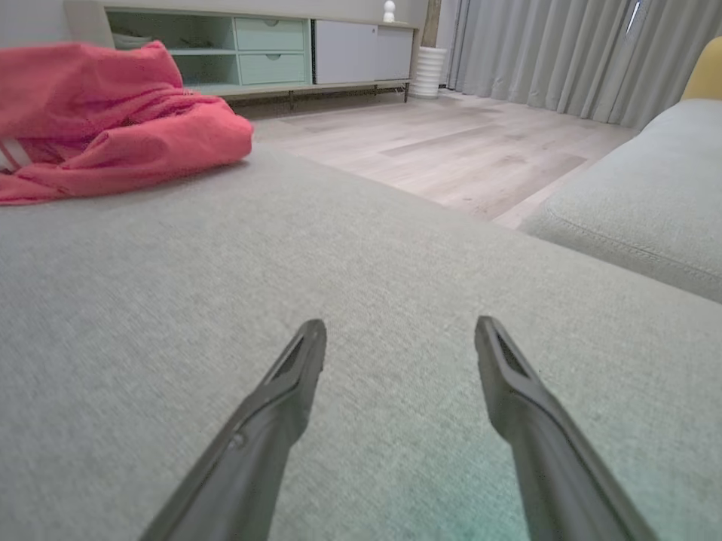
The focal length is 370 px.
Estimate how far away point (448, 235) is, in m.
0.272
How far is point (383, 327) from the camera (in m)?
0.174
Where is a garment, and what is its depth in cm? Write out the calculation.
Pixel: (84, 108)
Endpoints: (79, 43), (97, 194)
Apparent size = sqrt((97 - 79)^2 + (194 - 43)^2) = 152 px
Real size ≈ 10.4 cm
Depth = focal length * real size / apparent size = 370 * 10.4 / 152 = 25.3 cm
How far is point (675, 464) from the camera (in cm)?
12.8
